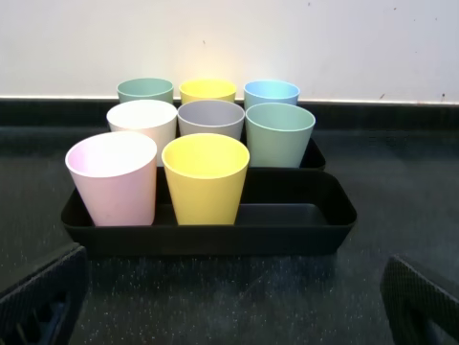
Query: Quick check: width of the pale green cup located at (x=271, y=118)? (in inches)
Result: 2.5 inches
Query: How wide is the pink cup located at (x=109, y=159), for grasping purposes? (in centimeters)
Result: 6.6 centimeters
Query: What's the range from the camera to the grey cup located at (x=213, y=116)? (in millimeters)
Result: 376 millimeters
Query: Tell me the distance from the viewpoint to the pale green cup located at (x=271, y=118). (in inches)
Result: 14.4 inches
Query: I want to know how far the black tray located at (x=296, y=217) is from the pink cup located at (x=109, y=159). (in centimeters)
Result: 19.8 centimeters
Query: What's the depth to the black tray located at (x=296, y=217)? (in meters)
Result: 0.328 meters
